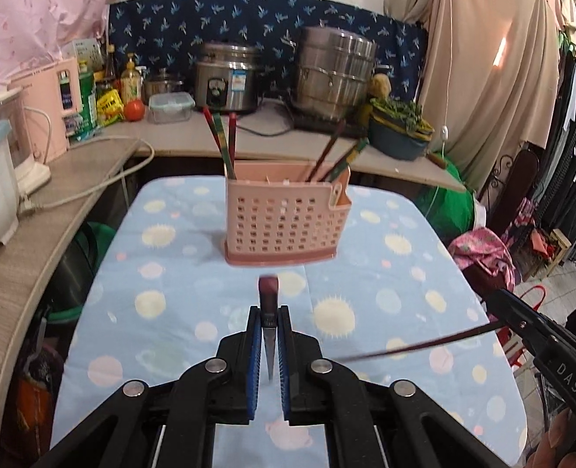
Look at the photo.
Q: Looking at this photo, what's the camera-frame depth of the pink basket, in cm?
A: ~37.3 centimeters.
